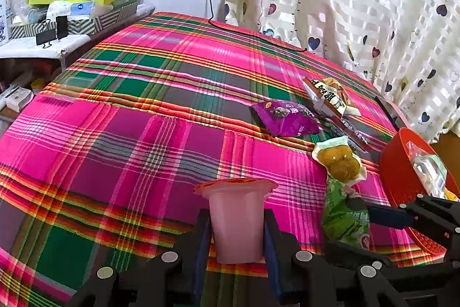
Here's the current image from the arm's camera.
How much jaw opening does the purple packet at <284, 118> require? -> 4.0 centimetres
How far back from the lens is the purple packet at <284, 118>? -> 21.9 centimetres
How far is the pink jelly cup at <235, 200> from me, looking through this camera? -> 10.4 centimetres
